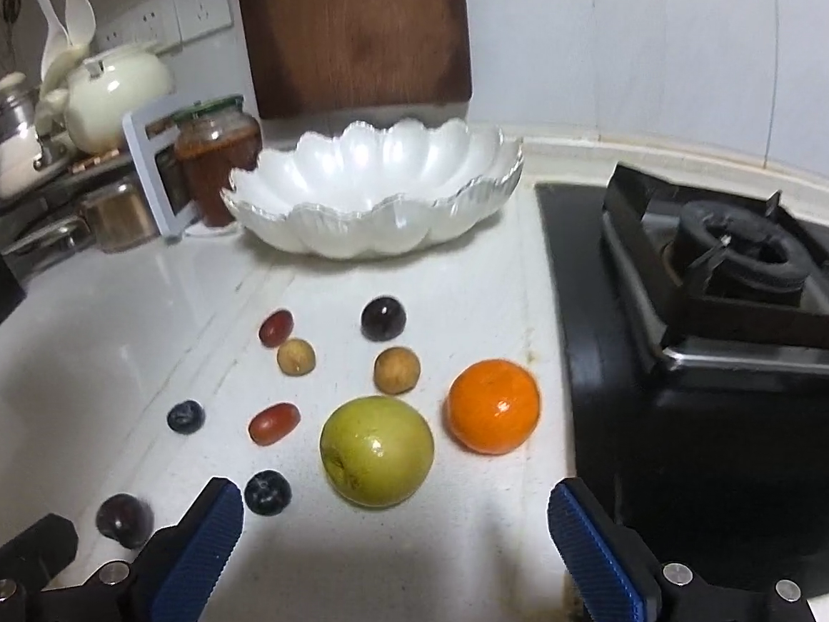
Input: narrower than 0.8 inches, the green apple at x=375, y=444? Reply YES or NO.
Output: NO.
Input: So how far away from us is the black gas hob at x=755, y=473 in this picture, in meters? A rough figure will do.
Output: ~0.16 meters.
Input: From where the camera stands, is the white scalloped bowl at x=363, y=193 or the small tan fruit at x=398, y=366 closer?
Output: The small tan fruit.
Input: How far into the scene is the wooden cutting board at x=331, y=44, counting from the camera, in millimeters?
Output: ~413 millimeters.
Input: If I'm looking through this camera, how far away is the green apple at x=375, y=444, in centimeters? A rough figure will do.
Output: ~17 centimeters.
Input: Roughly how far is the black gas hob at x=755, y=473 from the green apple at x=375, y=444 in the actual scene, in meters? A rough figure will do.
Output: ~0.19 meters.
